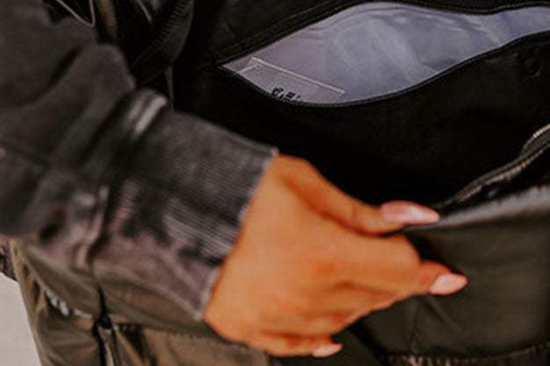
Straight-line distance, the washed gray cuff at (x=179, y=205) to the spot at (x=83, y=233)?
0.05 meters.
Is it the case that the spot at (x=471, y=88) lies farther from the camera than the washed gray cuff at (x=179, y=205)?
Yes.
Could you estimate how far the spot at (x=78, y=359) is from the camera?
1.23 meters.
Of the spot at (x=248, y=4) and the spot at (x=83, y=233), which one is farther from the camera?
The spot at (x=248, y=4).
